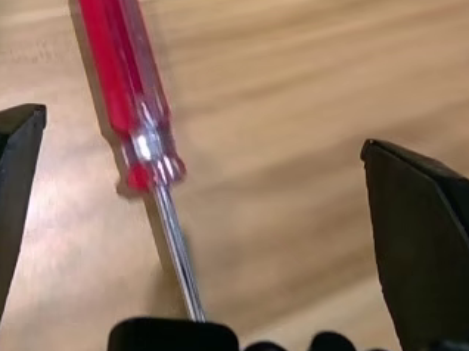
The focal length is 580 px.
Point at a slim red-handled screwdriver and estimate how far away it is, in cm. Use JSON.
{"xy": [137, 109], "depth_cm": 20.1}
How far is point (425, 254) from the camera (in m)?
0.10
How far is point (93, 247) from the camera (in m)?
0.20
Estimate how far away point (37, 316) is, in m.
0.19
